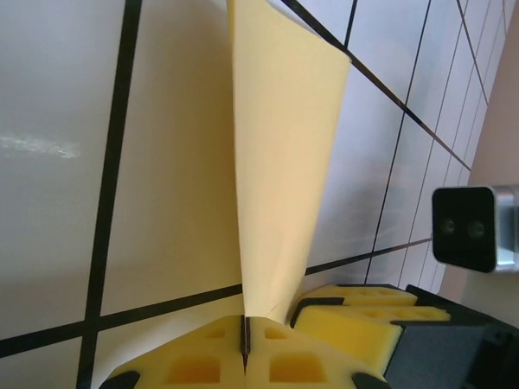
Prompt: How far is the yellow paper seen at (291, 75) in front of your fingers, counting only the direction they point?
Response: Close to 49 millimeters.

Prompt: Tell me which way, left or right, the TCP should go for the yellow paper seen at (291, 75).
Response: Right, that's it.

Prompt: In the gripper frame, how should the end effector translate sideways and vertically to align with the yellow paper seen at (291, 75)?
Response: The gripper should go 15 millimeters to the right and 62 millimeters up.

